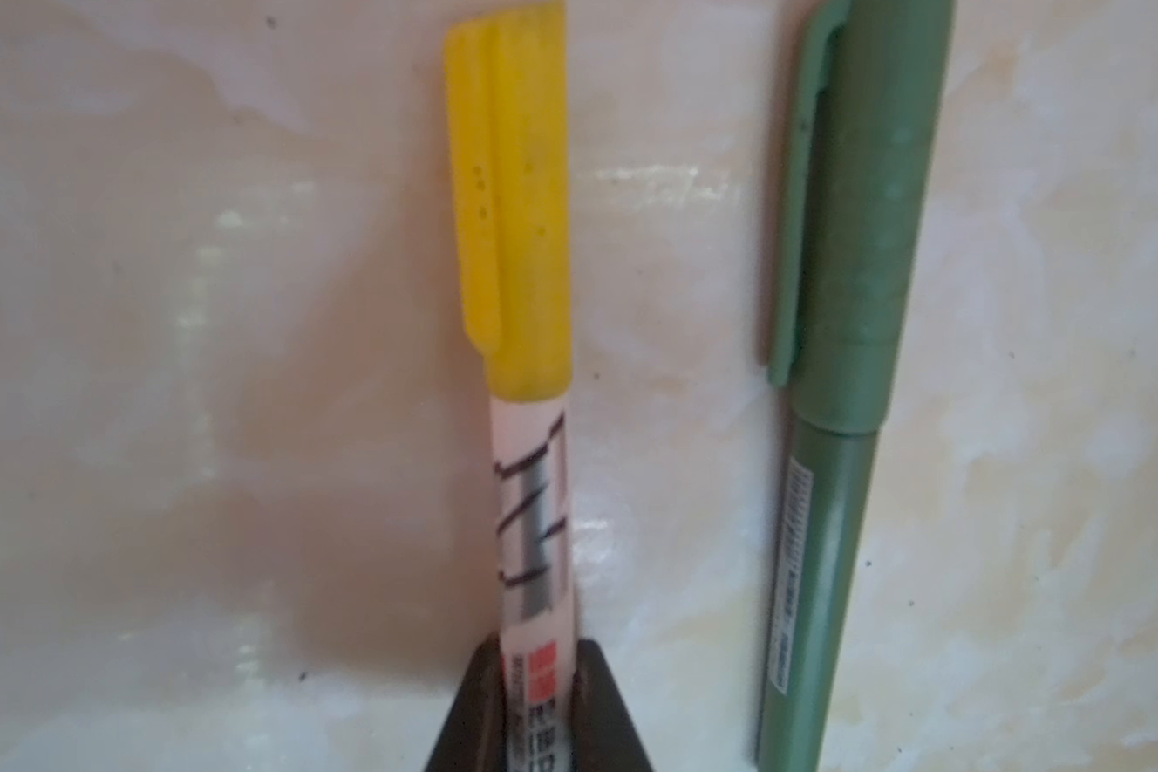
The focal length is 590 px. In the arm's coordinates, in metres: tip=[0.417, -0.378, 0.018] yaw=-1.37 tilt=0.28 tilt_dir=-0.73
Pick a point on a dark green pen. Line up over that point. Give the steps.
Dark green pen: at (879, 36)
Spot straight below the gripper: (533, 670)
Offset right in the image: about 0.039 m
Offset up in the image: about 0.087 m
Image right, in the arm's axes = (cos(yaw), sin(yaw)) = (cos(-1.37), sin(-1.37)) = (0.199, -0.980)
Image up, in the arm's axes = (-sin(yaw), cos(yaw)) = (0.980, 0.199)
Move = offset right * image right + offset up * image up = 0.039 * (0.199, -0.980) + 0.087 * (0.980, 0.199) = (0.093, -0.021) m
Goal = tip + move = (0.417, -0.378) + (0.093, -0.021) = (0.510, -0.399) m
Length of the move = sqrt(0.093^2 + (-0.021)^2) = 0.095 m
Already lined up (within 0.02 m)? 0.095 >= 0.02, so no
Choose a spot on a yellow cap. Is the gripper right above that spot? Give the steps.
Yellow cap: at (530, 294)
Spot straight below the gripper: (533, 670)
Offset right in the image: about -0.003 m
Offset up in the image: about 0.061 m
Image right, in the arm's axes = (cos(yaw), sin(yaw)) = (cos(-1.37), sin(-1.37)) = (0.199, -0.980)
Image up, in the arm's axes = (-sin(yaw), cos(yaw)) = (0.980, 0.199)
Move = offset right * image right + offset up * image up = -0.003 * (0.199, -0.980) + 0.061 * (0.980, 0.199) = (0.059, 0.015) m
Goal = tip + move = (0.417, -0.378) + (0.059, 0.015) = (0.476, -0.363) m
Length of the move = sqrt(0.059^2 + 0.015^2) = 0.061 m
Lined up (within 0.02 m)? 0.061 >= 0.02, so no
